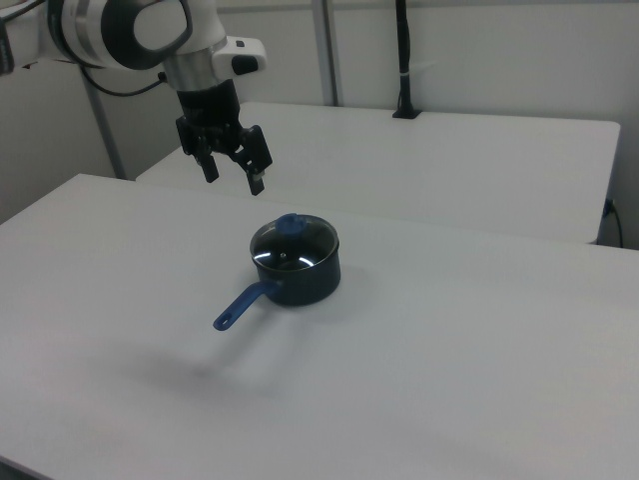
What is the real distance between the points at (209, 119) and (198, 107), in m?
0.021
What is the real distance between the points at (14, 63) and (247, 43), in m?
0.275
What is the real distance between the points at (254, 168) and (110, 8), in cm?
27.4
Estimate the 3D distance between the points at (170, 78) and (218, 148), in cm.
12.1
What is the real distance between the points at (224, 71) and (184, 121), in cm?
13.7
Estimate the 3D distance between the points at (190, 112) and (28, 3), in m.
0.217
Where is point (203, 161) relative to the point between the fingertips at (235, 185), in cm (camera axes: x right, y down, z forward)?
-4.7, -3.5, -0.1
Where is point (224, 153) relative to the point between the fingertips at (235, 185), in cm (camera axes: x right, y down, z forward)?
-0.9, -4.0, -4.9
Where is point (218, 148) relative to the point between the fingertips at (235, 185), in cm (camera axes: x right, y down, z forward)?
-1.7, -4.7, -4.9
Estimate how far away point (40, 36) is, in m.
0.687
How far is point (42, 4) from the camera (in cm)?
68.3
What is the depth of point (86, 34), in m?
0.652
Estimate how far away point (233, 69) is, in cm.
76.2
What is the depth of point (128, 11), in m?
0.634
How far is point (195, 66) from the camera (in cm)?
74.3
